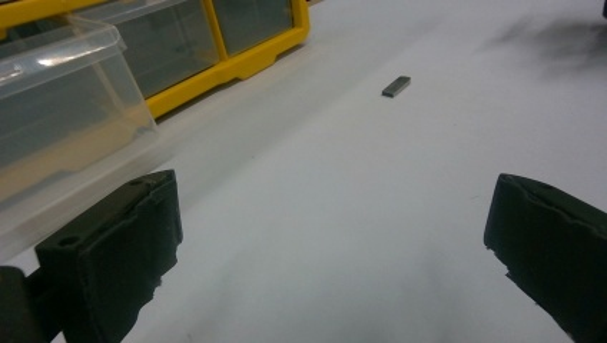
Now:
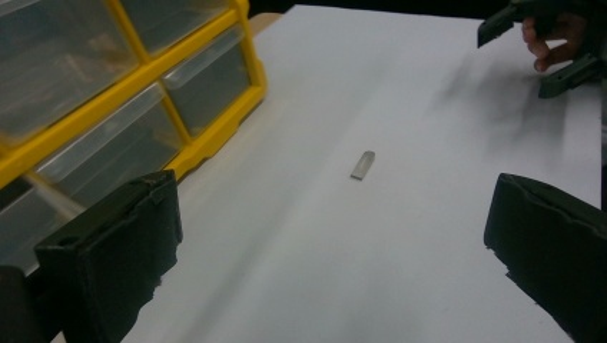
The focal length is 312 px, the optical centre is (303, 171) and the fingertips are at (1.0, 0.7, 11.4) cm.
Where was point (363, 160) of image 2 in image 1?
[396, 83]
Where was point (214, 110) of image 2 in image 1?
[253, 36]
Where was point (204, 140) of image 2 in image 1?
[240, 58]
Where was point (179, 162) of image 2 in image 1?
[212, 71]
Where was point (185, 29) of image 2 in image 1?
out of view
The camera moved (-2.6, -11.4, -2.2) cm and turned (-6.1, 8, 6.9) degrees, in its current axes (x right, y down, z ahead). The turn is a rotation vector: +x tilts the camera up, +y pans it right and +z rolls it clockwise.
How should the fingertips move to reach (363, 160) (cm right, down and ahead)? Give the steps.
Match in image 1: (396, 83)
Lens distortion: small
With the camera's turn undone = (396, 83) rotated by (6.1, -8, -6.9) degrees = (340, 41)
Shift in y = 41 - 160 = -119 px
Pixels from centre = 41 - 171 = -130 px
Depth = (focal length · move down - pixels from centre · move ahead) / shift = (312 · (-11.4) - (-130) · (-2.2)) / (-119) = (-3556.8 - 286) / (-119) = -3842.8 / (-119) = 32.3 cm
Right of the camera = (x - centre x) · depth / focal length = (363 - 303) · 32.3 / 312 = 6.2 cm
Down from the camera = (y - centre y) · depth / focal length = (160 - 171) · 32.3 / 312 = -1.1 cm
Offset = (right, down, depth) - fingertips = (6.2, -1.1, 32.3) - (1.0, 0.7, 11.4) = (5.2, -1.8, 20.9) cm
Would closing now pinch that exact spot? no
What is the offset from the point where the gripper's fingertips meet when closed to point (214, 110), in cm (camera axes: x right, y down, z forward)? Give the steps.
Match in image 1: (253, 36)
Lens distortion: small
With the camera's turn undone = (253, 36) rotated by (6.1, -8, -6.9) degrees = (183, -1)
Shift in y = -1 - 110 = -111 px
Pixels from centre = -1 - 171 = -172 px
Depth = (focal length · move down - pixels from centre · move ahead) / shift = (312 · (-11.4) - (-172) · (-2.2)) / (-111) = (-3556.8 - 378.4) / (-111) = -3935.2 / (-111) = 35.5 cm
Right of the camera = (x - centre x) · depth / focal length = (214 - 303) · 35.5 / 312 = -10.1 cm
Down from the camera = (y - centre y) · depth / focal length = (110 - 171) · 35.5 / 312 = -6.9 cm
Offset = (right, down, depth) - fingertips = (-10.1, -6.9, 35.5) - (1.0, 0.7, 11.4) = (-11.1, -7.6, 24.1) cm
Would closing now pinch that exact spot? no
